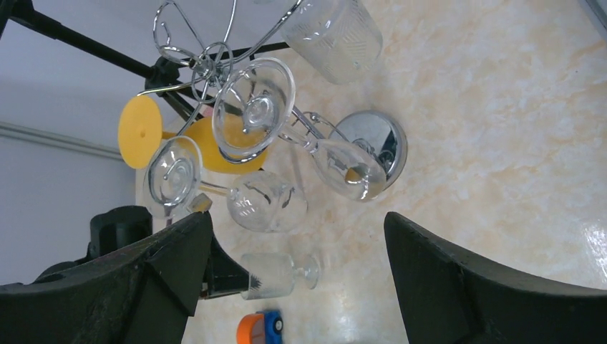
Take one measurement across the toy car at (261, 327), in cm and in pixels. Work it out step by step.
Real size ≈ 8.0 cm
Endpoints: (238, 327), (282, 327)
Size in the image = 282 − 238 = 44 px
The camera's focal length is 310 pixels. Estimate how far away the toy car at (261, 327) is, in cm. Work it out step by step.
Depth = focal length × real size / size in the image = 310 × 8.0 / 44 = 56.4 cm
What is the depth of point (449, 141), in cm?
45.7
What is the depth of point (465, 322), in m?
0.076
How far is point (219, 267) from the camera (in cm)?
46.1
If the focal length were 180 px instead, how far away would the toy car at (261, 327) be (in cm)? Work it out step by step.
Depth = focal length × real size / size in the image = 180 × 8.0 / 44 = 32.7 cm
